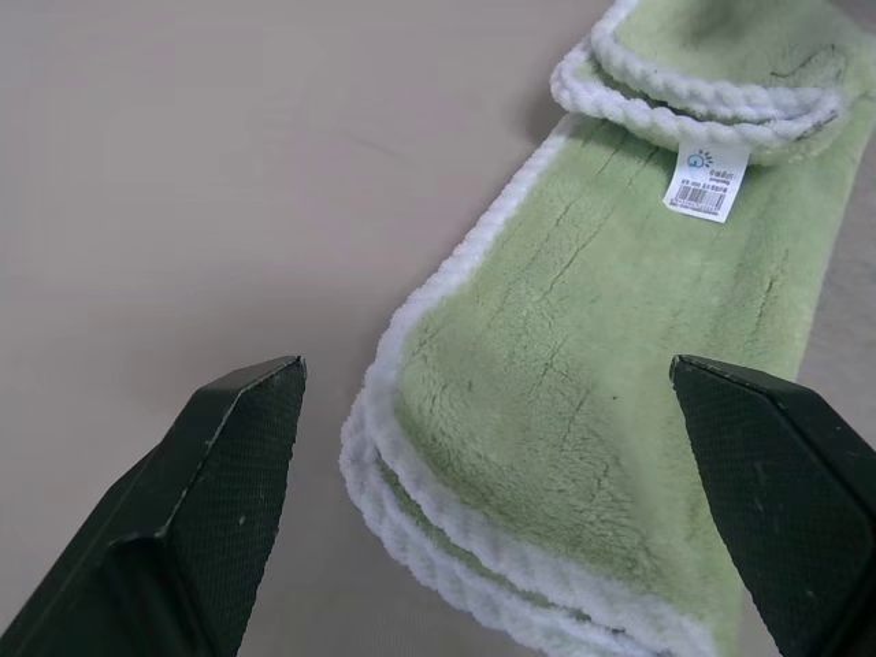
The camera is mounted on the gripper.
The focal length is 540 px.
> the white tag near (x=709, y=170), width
approximately 2.2 cm
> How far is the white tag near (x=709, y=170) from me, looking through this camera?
approximately 18.8 cm
